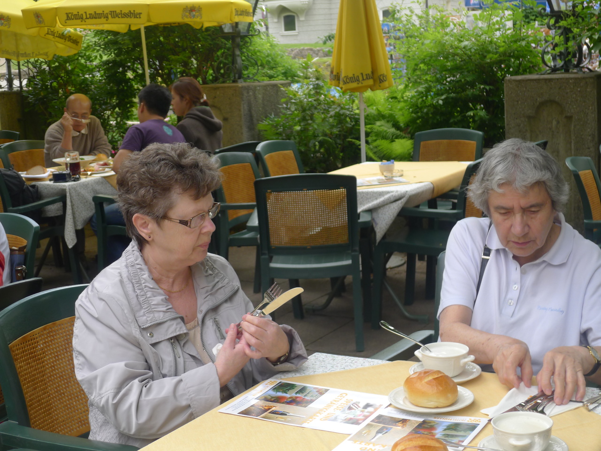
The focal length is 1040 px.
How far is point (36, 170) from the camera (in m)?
6.140
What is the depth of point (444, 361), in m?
2.233
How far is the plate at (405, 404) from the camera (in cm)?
203.5
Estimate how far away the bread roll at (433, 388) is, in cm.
204.2
